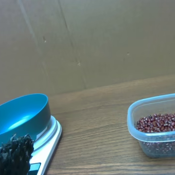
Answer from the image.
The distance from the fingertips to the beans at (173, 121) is 25.8 centimeters.
